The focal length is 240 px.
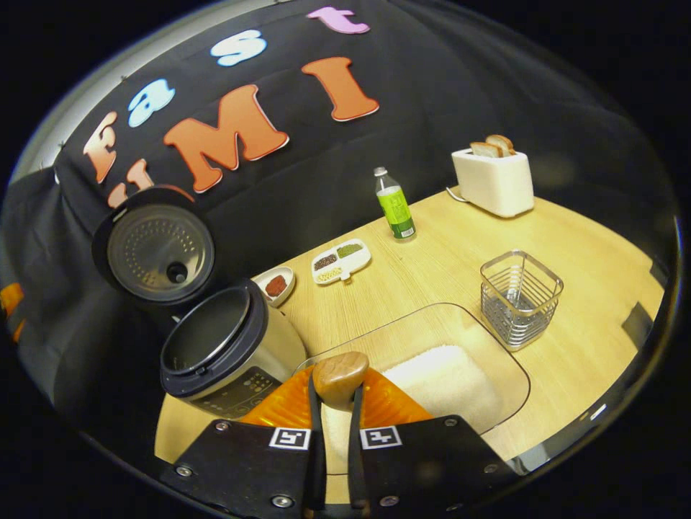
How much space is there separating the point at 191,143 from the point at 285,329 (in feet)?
2.41

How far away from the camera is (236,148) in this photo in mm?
598

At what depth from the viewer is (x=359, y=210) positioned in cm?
78.1

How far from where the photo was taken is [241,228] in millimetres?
755

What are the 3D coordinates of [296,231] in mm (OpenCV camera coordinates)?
(-170, -114, 792)

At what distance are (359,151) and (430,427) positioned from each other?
2.520 feet

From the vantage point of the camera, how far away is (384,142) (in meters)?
0.66

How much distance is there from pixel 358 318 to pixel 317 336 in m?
0.09

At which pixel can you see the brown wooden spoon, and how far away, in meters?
(339, 376), 0.104 meters

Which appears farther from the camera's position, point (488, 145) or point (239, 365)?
point (488, 145)

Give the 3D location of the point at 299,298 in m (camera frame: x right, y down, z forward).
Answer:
(-0.117, 0.114, 0.577)

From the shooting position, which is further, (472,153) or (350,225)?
(350,225)

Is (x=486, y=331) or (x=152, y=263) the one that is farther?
(x=152, y=263)

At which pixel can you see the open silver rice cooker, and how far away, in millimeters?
(222, 353), 232 millimeters

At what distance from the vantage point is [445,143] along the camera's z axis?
0.68m

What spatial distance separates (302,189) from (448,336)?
2.097 ft

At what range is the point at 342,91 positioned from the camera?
0.55m

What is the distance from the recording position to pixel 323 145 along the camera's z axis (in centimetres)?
64.8

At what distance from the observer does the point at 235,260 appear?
2.697ft
